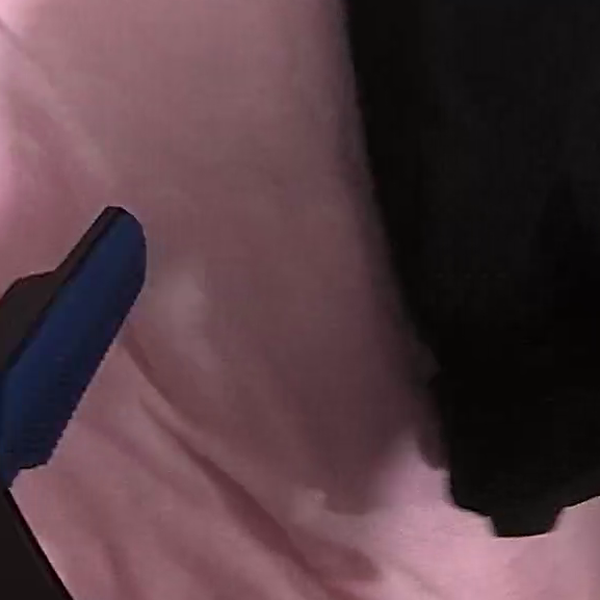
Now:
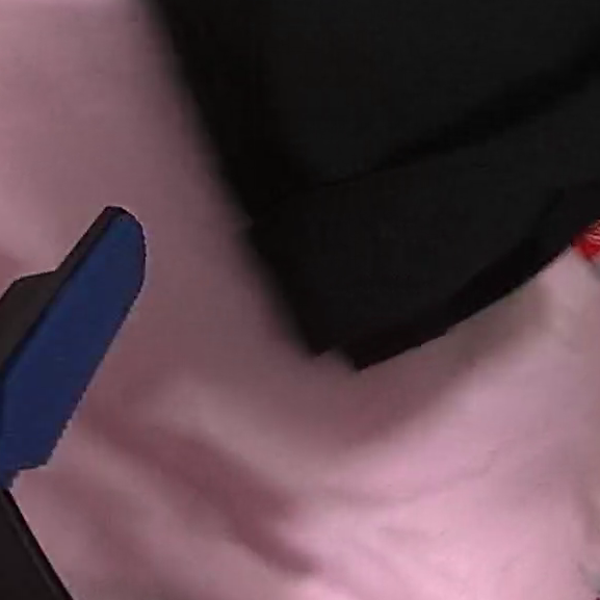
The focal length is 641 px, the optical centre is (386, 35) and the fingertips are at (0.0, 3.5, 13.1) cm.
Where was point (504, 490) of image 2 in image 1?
out of view
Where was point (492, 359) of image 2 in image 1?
out of view
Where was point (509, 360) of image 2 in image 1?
out of view
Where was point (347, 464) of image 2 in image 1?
[480, 591]
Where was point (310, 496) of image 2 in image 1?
out of view
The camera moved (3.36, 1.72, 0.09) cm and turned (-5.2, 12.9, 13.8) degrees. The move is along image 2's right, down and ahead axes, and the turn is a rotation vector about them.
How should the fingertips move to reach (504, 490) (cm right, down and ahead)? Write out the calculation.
Match in image 1: out of view, so can't triangulate
Estimated depth ≈ 12.7 cm
Right of the camera ≈ 2.9 cm
Down from the camera ≈ 11.3 cm
From the fingertips = (right, down, depth) - fingertips = (2.9, 11.3, 12.7) - (0.0, 3.5, 13.1) = (2.9, 7.8, -0.4) cm
Between the fingers? no
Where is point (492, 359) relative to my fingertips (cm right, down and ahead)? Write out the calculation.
Match in image 1: out of view, so can't triangulate
Estimated depth ≈ 14.5 cm
Right of the camera ≈ 2.7 cm
Down from the camera ≈ 8.2 cm
From the fingertips = (right, down, depth) - fingertips = (2.7, 8.2, 14.5) - (0.0, 3.5, 13.1) = (2.7, 4.7, 1.4) cm
Between the fingers? no
